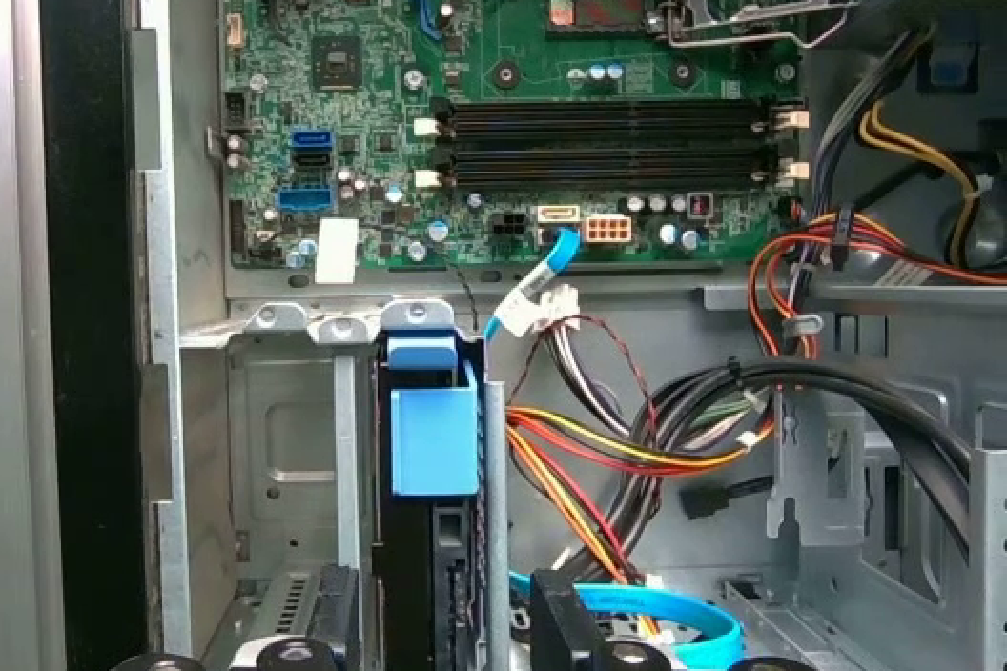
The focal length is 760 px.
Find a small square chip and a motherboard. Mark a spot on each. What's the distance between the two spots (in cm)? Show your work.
Small square chip: pixel (334, 52), depth ~ 31.4 cm
Motherboard: pixel (496, 42), depth ~ 31.6 cm
Difference across the image ~ 6.8 cm
Depth difference = 31.6 - 31.4 = 0.2 cm
Distance = sqrt(difference across the image**2 + depth difference**2) = sqrt(6.8**2 + 0.2**2) = 6.8 cm
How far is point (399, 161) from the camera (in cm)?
31.7
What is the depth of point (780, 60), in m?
0.315
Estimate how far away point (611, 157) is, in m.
0.313
